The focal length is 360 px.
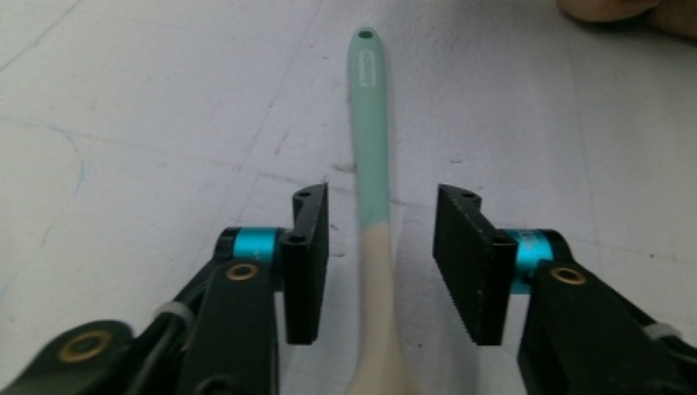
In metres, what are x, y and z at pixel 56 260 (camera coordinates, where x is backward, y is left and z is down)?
(-0.113, 0.093, 0.020)

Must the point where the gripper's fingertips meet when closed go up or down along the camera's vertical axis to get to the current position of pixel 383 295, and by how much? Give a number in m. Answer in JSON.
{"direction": "down", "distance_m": 0.021}

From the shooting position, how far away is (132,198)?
0.412ft

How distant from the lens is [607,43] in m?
0.179

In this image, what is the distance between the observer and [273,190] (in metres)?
0.129

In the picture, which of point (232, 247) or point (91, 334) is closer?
point (91, 334)

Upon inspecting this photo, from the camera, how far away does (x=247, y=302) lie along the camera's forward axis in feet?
0.193

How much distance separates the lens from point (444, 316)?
10.7cm

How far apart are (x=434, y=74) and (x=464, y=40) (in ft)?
0.106

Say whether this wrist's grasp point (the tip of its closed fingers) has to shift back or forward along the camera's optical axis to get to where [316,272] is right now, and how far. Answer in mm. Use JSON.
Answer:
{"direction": "back", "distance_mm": 37}

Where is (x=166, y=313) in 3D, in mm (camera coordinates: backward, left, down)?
(-63, 32, 20)

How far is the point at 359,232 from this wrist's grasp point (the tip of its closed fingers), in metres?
0.011

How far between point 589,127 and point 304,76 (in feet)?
0.406

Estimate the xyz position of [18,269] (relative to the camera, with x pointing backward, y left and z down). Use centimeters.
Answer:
(-11.1, 10.4, 2.2)

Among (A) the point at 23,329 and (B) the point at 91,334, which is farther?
(A) the point at 23,329

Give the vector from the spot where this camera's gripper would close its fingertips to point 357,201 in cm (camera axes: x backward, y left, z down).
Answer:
(-1.3, 0.6, -0.6)

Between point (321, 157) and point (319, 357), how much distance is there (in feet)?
0.233

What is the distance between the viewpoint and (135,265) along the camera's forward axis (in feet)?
0.370

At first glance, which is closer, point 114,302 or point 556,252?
point 556,252

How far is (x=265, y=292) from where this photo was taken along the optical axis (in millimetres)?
61

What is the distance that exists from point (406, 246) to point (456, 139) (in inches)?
2.06

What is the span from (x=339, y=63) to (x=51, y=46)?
0.450 feet

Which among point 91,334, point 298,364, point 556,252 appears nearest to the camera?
point 91,334

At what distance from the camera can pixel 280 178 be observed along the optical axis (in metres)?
0.131

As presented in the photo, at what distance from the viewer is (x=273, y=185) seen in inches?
5.12

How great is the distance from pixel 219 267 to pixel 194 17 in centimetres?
16.5

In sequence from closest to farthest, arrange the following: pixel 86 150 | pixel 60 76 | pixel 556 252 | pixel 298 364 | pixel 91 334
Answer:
pixel 91 334
pixel 556 252
pixel 298 364
pixel 86 150
pixel 60 76
